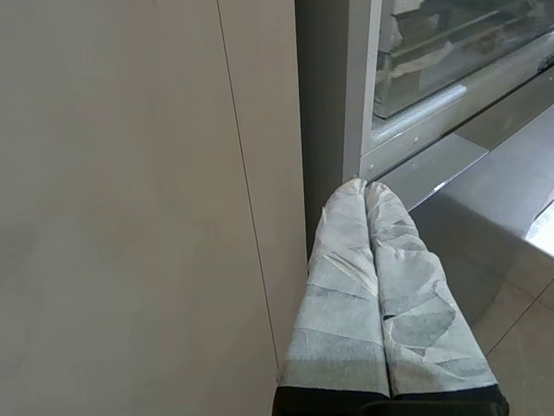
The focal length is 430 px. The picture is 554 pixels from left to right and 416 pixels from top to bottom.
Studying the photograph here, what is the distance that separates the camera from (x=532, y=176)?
70.6cm

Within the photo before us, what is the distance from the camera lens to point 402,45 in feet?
1.388

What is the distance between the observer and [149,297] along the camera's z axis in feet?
1.185

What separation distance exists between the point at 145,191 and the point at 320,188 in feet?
0.712

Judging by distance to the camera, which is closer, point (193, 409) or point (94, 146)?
point (94, 146)

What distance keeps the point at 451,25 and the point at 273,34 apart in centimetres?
27.5

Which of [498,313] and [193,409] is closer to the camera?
[193,409]

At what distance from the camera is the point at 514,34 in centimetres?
57.4

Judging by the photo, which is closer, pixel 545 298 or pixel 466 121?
pixel 466 121

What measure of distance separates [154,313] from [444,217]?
0.350 m

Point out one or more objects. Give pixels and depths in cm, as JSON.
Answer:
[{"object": "cabinet panel", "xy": [73, 208], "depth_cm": 27.4}]

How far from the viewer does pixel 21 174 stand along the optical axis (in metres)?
0.243

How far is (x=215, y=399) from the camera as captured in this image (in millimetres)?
529

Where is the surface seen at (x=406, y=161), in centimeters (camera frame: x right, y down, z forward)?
(14.8, -5.4, 48.3)

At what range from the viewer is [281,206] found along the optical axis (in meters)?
0.428

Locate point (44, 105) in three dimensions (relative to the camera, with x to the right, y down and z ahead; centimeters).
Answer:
(-11.8, -5.2, 23.2)

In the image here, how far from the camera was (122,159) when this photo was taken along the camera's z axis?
27.9 cm

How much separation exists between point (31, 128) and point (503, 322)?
122.8 cm
